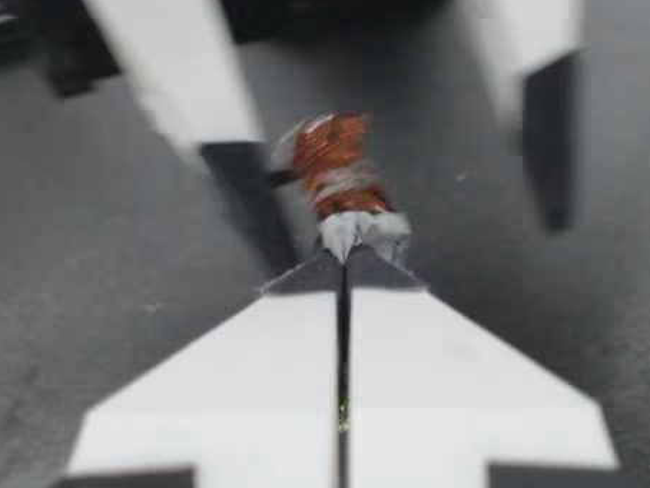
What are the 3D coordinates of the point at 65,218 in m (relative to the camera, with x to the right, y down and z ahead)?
(-0.139, -0.014, 0.492)

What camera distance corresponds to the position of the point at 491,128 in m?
0.46

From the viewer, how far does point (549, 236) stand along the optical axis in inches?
16.18

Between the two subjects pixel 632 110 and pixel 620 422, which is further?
pixel 632 110

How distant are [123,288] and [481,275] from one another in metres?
0.18

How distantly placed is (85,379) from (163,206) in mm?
103

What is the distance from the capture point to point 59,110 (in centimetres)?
55.0

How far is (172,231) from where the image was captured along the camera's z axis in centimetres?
46.8

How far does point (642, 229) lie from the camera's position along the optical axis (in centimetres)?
40.2

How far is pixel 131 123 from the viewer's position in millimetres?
527

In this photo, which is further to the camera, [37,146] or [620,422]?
[37,146]

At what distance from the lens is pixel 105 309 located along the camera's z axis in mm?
448

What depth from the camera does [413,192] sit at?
0.45m

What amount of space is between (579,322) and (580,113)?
0.12 metres

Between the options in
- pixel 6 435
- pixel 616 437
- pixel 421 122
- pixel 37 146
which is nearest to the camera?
pixel 616 437

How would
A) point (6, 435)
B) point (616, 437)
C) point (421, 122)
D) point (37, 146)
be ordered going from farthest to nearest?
1. point (37, 146)
2. point (421, 122)
3. point (6, 435)
4. point (616, 437)

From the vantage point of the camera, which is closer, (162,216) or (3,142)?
(162,216)

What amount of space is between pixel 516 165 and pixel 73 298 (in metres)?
0.23

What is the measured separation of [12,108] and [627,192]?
1.199 ft

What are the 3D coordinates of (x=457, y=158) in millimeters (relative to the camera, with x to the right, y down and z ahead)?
(65, -42, 453)

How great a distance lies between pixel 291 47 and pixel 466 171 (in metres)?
0.15

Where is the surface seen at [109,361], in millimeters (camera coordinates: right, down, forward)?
(-101, 55, 428)

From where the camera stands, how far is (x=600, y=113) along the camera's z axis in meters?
0.45
